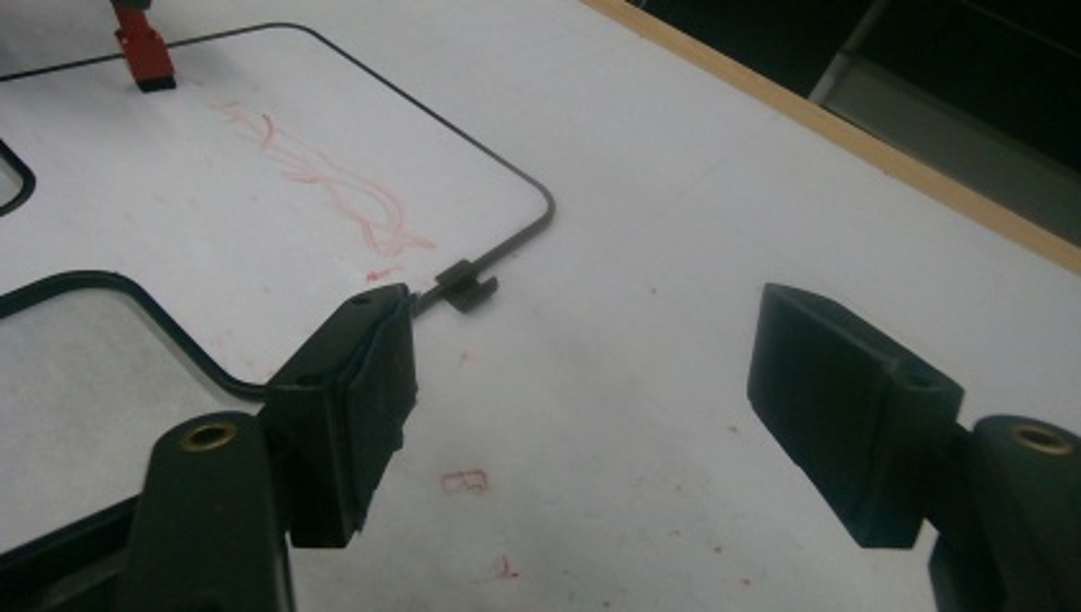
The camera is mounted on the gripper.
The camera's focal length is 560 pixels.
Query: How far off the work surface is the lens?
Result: approx. 163 mm
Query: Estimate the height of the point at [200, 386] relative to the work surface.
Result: approx. 0 mm
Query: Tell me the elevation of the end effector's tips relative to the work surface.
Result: approx. 78 mm
